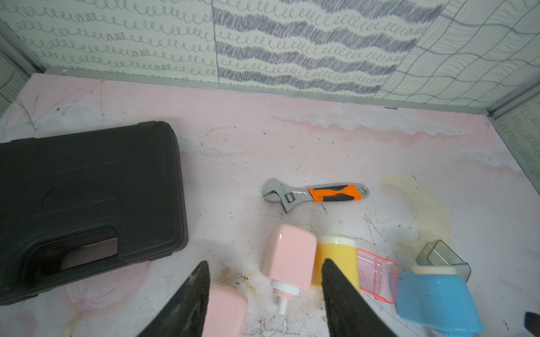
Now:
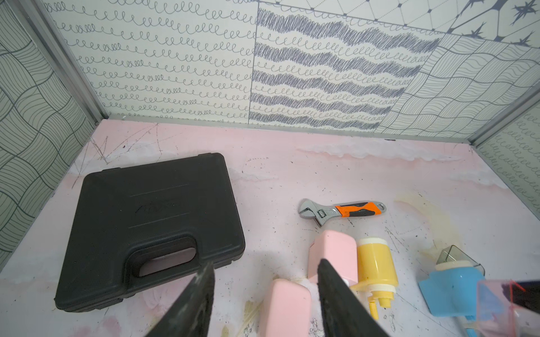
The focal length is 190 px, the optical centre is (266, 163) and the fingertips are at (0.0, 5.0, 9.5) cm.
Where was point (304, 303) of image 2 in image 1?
[236, 316]
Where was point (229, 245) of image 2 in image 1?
[158, 240]
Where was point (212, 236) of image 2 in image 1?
[138, 228]
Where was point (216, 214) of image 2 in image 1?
[148, 200]
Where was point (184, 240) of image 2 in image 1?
[105, 231]
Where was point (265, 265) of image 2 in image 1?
[214, 256]
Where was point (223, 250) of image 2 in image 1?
[149, 246]
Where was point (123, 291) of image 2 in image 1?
[21, 292]
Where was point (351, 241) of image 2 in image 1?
[310, 238]
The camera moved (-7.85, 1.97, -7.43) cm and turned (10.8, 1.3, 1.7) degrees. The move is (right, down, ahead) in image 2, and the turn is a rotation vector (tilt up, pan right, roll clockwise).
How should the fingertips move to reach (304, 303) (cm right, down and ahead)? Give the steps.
Same point in image 1: (236, 316)
Lens distortion: small
Without the rotation = (236, 316) rotated by (-10.8, -1.3, -1.7) degrees = (231, 389)
Disparity in y = 389 − 303 = 86 px
Pixels from centre = 389 − 163 = 226 px
Depth = (focal length × move down − pixels from centre × move ahead) / disparity = (190 × 1.97 − 226 × (-7.43)) / 86 = (374.3 − (-1679.18)) / 86 = 2053.48 / 86 = 23.9 cm
Right of the camera ≈ 4.8 cm
Down from the camera ≈ 16.6 cm
From the fingertips = (right, down, depth) − fingertips = (4.8, 16.6, 23.9) − (0.0, 5.0, 9.5) = (4.8, 11.6, 14.4) cm
If I closed now, would that point be between the fingertips? no
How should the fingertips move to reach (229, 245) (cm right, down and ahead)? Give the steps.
Same point in image 1: (158, 240)
Lens distortion: small
Without the rotation = (158, 240) rotated by (-10.8, -1.3, -1.7) degrees = (144, 291)
Disparity in x = 144 − 229 = -85 px
Pixels from centre = 144 − 266 = -122 px
Depth = (focal length × move right − pixels from centre × move ahead) / disparity = (190 × (-7.85) − (-122) × (-7.43)) / (-85) = (-1491.5 − 906.46) / (-85) = -2397.96 / (-85) = 28.2 cm
Right of the camera ≈ -5.5 cm
Down from the camera ≈ 11.5 cm
From the fingertips = (right, down, depth) − fingertips = (-5.5, 11.5, 28.2) − (0.0, 5.0, 9.5) = (-5.5, 6.5, 18.7) cm
If I closed now, would that point be between the fingertips? no
